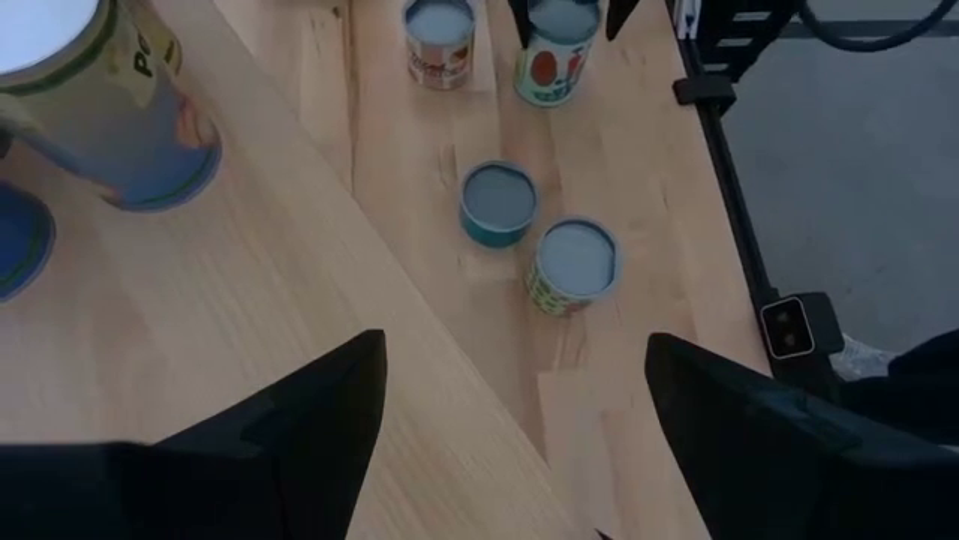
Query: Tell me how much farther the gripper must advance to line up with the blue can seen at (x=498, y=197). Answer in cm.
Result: 30.2
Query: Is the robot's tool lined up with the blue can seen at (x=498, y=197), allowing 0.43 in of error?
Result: no
